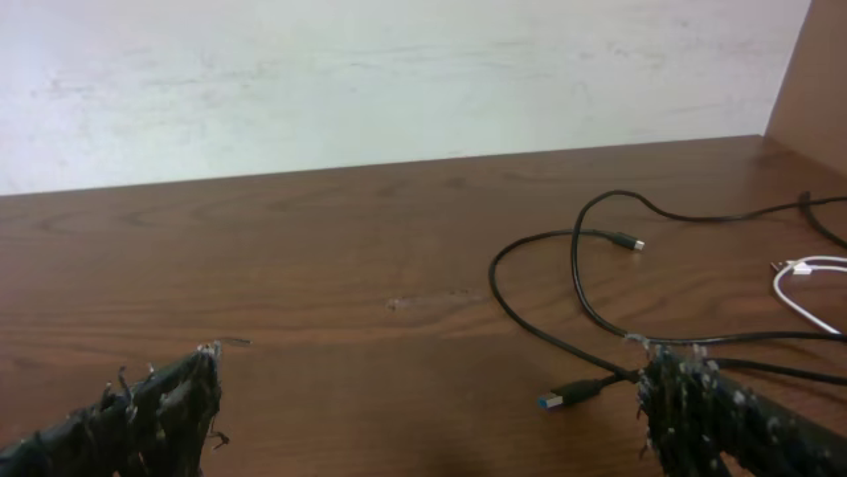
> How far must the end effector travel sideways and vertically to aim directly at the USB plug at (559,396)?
Right: 3.6 inches, then down: 5.7 inches
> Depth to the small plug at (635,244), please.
16.3 inches
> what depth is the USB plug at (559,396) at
11.2 inches
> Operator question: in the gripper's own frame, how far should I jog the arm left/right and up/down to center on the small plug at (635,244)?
Right: 8.2 inches, then down: 4.2 inches
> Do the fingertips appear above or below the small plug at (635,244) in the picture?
Below
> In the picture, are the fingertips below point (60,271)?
Yes
